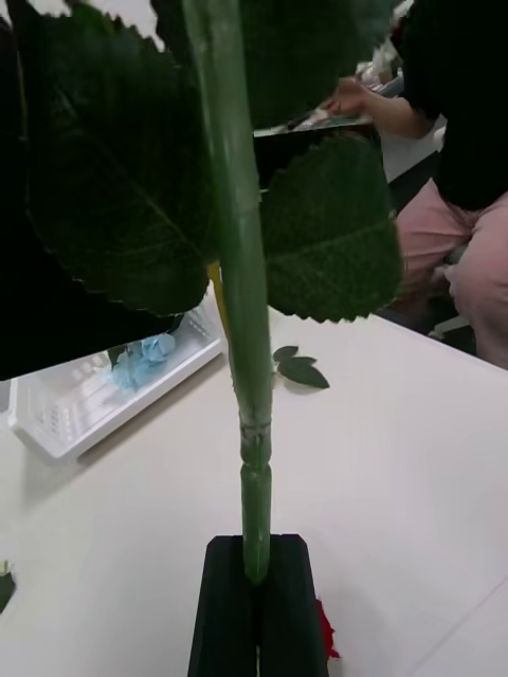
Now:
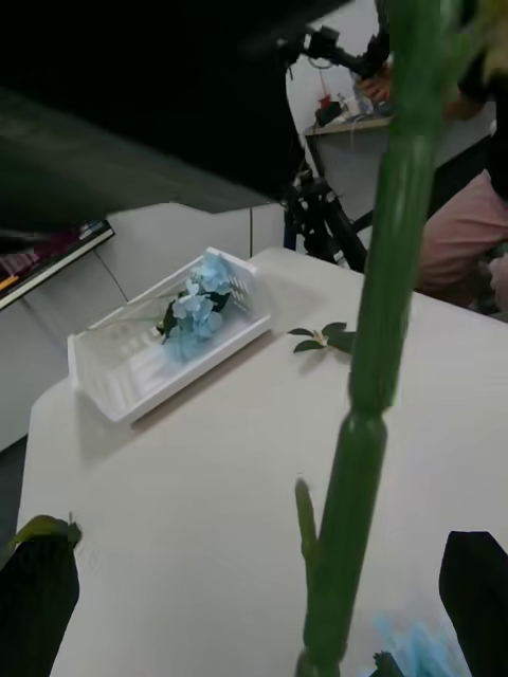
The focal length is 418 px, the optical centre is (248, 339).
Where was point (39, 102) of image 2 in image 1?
moved
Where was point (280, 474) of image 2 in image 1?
[223, 518]
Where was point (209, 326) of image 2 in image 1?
[160, 349]
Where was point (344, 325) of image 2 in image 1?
[296, 349]
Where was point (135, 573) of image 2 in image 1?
[67, 636]
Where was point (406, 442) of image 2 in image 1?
[351, 482]
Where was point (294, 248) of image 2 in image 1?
hidden
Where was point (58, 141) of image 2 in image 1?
moved
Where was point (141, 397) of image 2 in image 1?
[89, 427]
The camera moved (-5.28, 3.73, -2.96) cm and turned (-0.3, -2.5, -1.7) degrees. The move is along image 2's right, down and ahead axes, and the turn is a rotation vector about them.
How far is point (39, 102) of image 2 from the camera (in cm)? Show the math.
Same point in image 1: it moved, so can't triangulate
Depth ≈ 6.5 cm
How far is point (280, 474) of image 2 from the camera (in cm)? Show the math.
Same point in image 1: (223, 518)
Lens distortion: small
With the camera's turn undone = (223, 518) rotated by (0.3, 2.5, 1.7) degrees = (236, 515)
Parallax in x = 236 − 280 = -44 px
Pixels from centre = 236 − 248 = -12 px
Depth = (focal length × move right − pixels from centre × move ahead) ÷ parallax = (418 × (-5.28) − (-12) × (-2.96)) ÷ (-44) = (-2207.04 − 35.52) ÷ (-44) = -2242.56 ÷ (-44) = 51.0 cm
